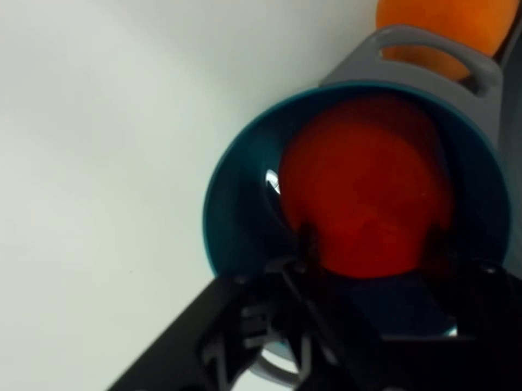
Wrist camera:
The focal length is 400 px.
Q1. With pixel columns counted from the left edge, is the centre column minus the plushie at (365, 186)'s column positive or negative?
[A] positive [B] negative
A1. [B] negative

Q2. Suppose the image is cut down the middle and the two halves trade places. Would the plushie then sit in the left-hand half?
[A] no [B] yes
A2. [B] yes

